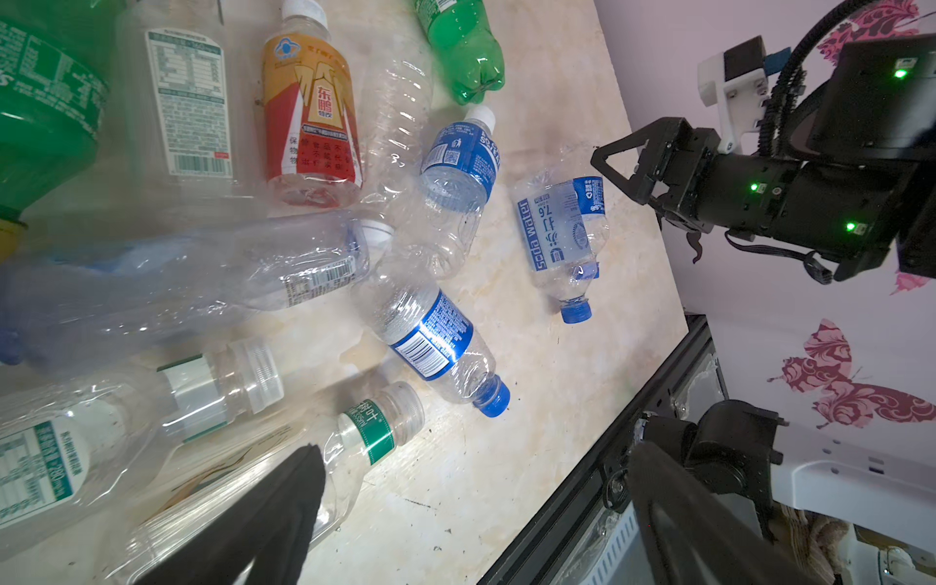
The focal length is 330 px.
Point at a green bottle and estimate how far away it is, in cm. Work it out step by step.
Pixel: (453, 21)
Endpoints: (437, 55), (491, 34)
Span in the image = sqrt((491 - 437)^2 + (55 - 34)^2) = 58 px
Physical span: about 5.6 cm
Distance = focal length * physical span / span in the image = 330 * 5.6 / 58 = 31.9 cm
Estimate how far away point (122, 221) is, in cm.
19.0
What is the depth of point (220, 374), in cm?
17.4
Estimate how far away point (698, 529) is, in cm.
6.7
